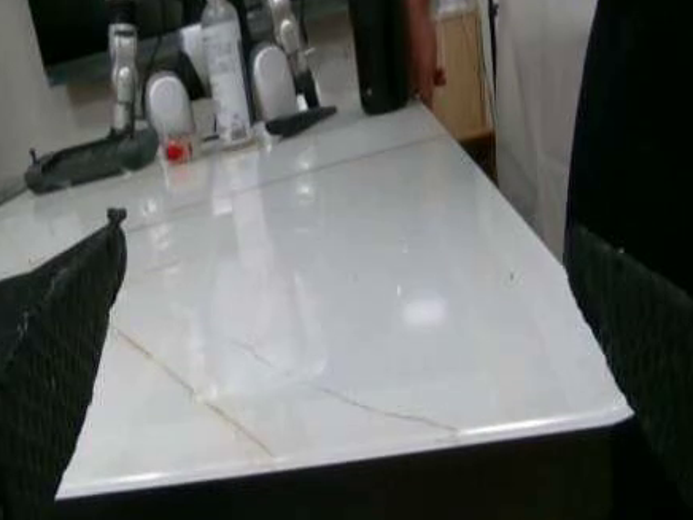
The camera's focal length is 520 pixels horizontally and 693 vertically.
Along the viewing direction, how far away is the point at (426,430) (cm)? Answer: ~21.3 centimeters
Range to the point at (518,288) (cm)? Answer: ~28.7 centimeters
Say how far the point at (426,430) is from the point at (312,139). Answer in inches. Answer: ~21.6 inches
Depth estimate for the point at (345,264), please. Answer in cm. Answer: ~35.0 centimeters
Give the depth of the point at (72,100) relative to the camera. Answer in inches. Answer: ~101.3 inches
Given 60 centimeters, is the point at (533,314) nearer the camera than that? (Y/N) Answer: Y
